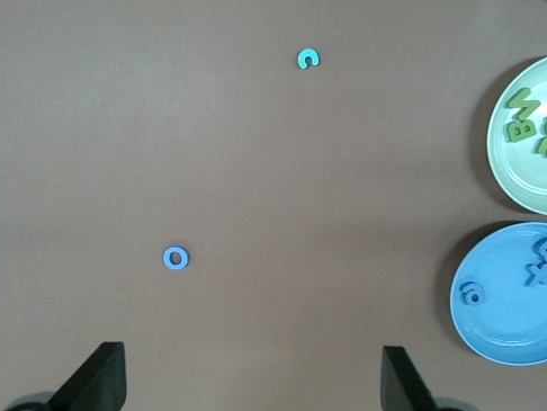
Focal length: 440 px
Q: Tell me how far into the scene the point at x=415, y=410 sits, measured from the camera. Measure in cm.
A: 11
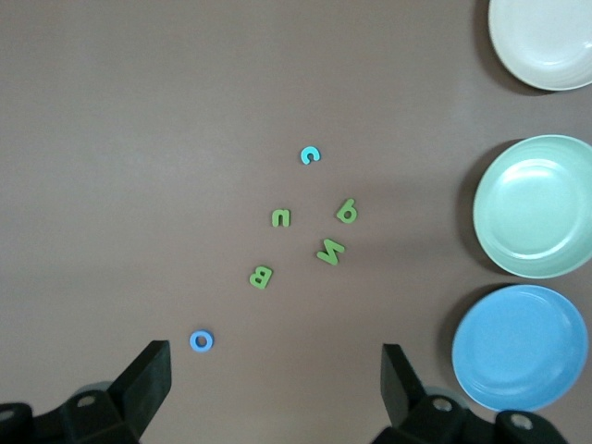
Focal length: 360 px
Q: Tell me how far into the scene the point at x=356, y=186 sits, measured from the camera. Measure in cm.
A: 50
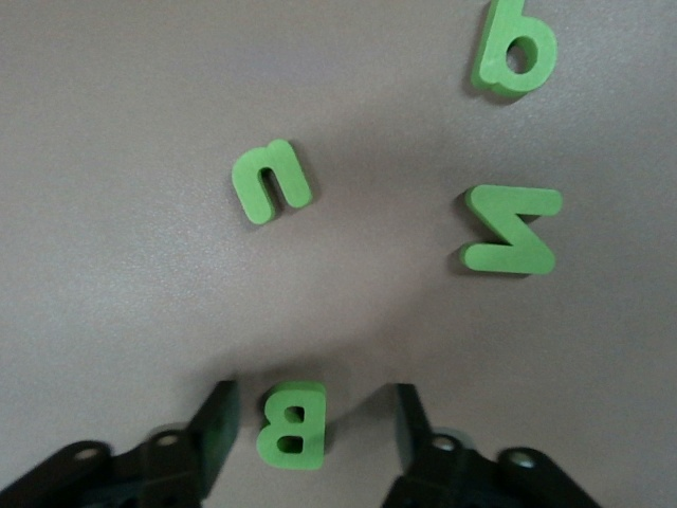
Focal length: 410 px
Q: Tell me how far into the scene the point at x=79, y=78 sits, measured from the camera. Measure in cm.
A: 14
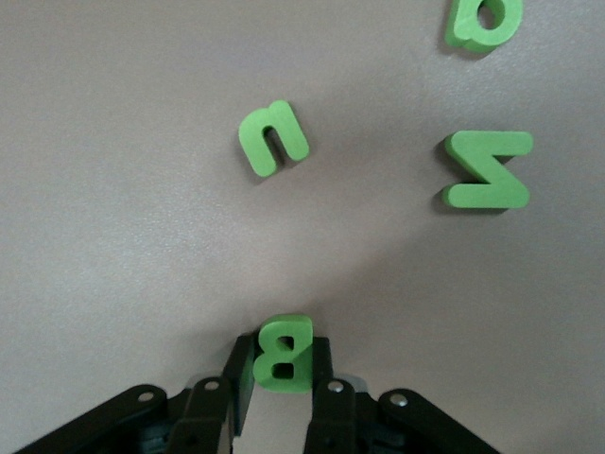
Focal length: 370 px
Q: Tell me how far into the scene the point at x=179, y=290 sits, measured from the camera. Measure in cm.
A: 15
